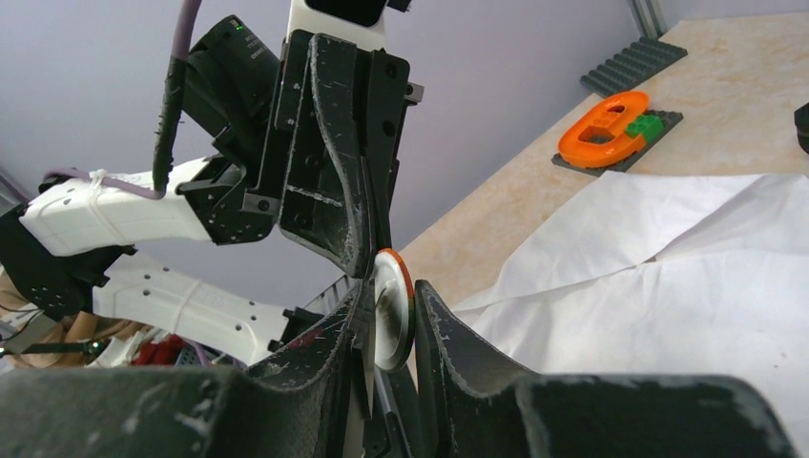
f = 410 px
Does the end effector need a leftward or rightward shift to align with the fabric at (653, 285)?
Right, judging by the image.
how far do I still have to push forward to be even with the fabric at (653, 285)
Around 133 mm to go.
